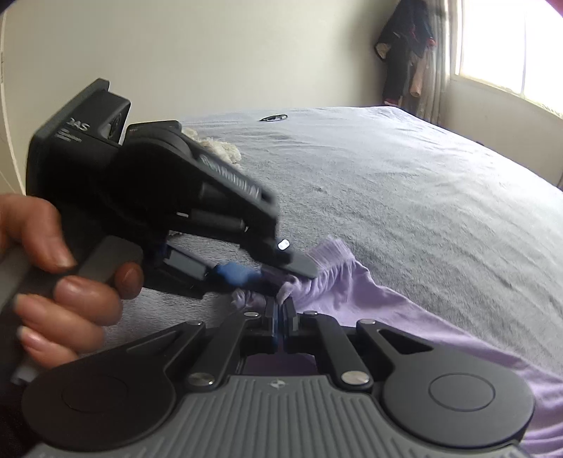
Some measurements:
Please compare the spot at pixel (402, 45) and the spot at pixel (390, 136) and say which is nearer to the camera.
spot at pixel (390, 136)
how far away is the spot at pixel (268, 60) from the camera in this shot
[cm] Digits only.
145.6
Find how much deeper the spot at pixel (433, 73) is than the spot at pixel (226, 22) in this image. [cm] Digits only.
55.9
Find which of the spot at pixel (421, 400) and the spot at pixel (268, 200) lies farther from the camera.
spot at pixel (268, 200)
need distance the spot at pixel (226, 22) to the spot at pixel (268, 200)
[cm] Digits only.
165.8
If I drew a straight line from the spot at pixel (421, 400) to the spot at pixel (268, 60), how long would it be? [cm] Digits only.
186.9
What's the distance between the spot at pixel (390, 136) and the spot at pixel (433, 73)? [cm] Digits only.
170.5
